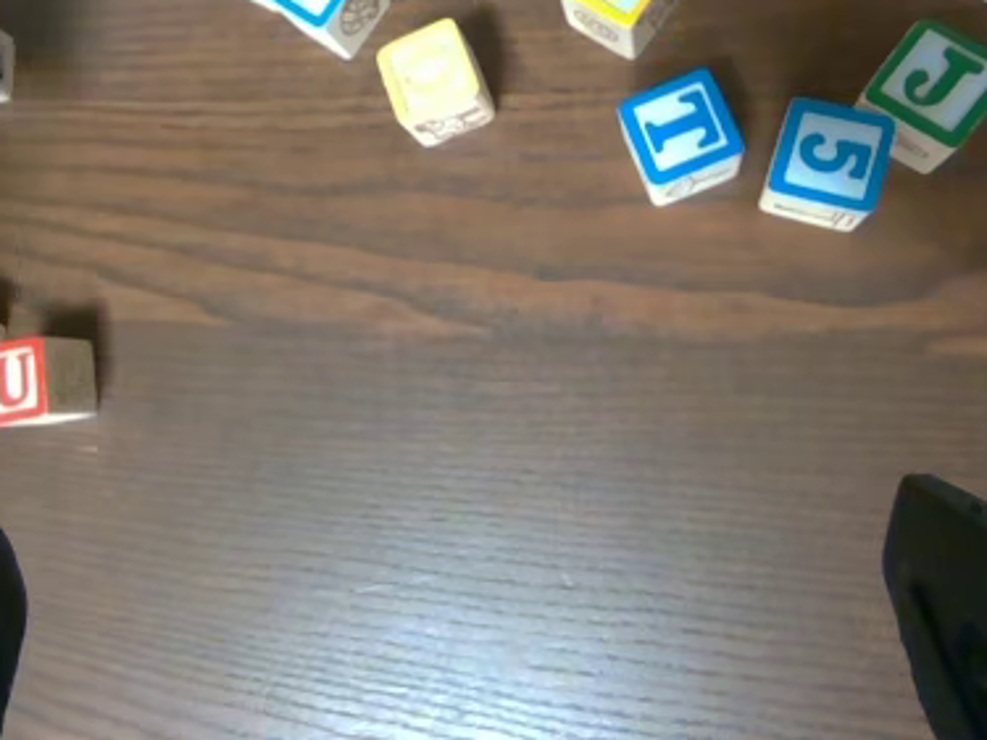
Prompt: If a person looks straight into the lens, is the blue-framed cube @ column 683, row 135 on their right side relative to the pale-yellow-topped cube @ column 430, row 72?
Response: no

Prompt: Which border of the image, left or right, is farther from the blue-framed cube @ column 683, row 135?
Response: left

